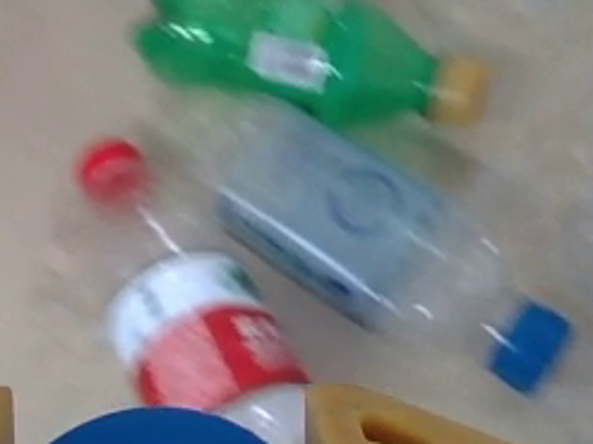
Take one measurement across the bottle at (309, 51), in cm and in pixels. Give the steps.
Real span: about 15.2 cm
Edge pixels: (157, 11), (482, 97)
Span in pixels = sqrt((482 - 157)^2 + (97 - 11)^2) = 336 px
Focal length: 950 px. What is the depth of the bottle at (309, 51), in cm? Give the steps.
Distance = focal length * real span / span in pixels = 950 * 15.2 / 336 = 43.0 cm
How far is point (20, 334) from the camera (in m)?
0.440
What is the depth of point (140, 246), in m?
0.447
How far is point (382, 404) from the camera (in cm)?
8.6
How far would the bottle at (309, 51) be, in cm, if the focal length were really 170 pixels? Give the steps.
Distance = focal length * real span / span in pixels = 170 * 15.2 / 336 = 7.7 cm
